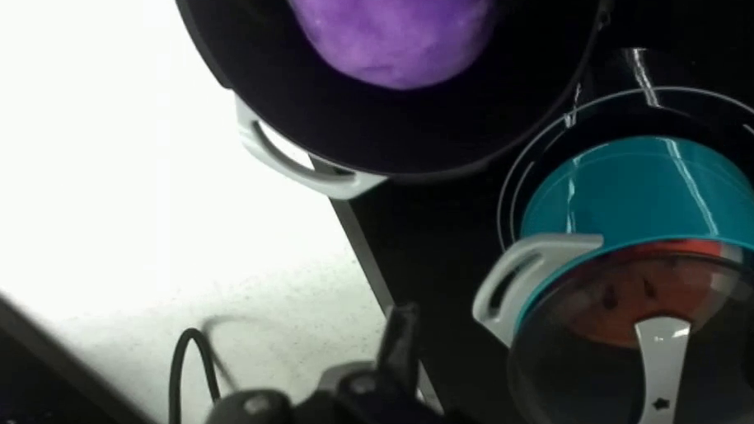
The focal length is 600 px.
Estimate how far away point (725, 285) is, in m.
0.20
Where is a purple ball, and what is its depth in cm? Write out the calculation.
Location: (391, 4)
Edge pixels: (297, 18), (493, 18)
Size in pixels = 493 - 297 = 196 px
Actual size ≈ 6.2 cm
Depth = focal length · actual size / size in pixels = 600 · 6.2 / 196 = 19.0 cm
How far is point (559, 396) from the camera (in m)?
0.24
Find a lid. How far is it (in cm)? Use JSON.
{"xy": [629, 388], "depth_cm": 23.1}
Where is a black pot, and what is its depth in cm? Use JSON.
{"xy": [424, 134], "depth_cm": 21.5}
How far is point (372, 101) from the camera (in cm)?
22.8
